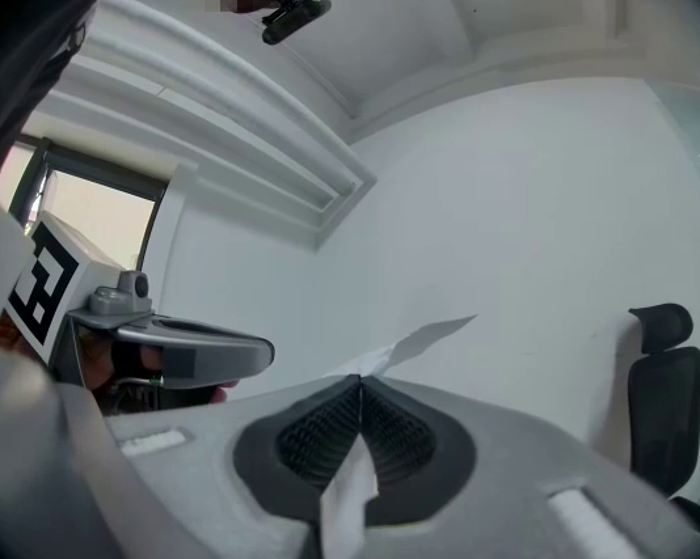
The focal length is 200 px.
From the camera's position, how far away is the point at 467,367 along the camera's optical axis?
2.454 feet

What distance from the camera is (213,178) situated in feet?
3.262

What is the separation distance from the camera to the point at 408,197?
1.117 metres

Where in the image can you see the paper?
(346, 505)

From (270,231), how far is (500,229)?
1350 mm

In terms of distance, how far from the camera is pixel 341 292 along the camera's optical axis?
1.312 metres

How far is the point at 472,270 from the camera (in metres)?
0.817

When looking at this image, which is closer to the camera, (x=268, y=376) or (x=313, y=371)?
(x=268, y=376)

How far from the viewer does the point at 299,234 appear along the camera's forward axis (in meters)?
1.479

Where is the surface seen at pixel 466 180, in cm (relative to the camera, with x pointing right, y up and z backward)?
(61.4, 53.1, -89.5)

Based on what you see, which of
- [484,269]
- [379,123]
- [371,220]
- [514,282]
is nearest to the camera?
[514,282]

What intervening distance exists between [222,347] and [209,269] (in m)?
1.115

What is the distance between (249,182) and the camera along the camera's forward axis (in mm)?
1187

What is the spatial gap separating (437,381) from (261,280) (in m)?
1.155

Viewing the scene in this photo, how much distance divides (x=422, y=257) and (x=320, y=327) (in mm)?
844

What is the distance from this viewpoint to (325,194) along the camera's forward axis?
61.11 inches

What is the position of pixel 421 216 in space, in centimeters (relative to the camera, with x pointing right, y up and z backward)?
(39.6, 35.1, -103.6)

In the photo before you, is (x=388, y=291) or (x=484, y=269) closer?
(x=484, y=269)
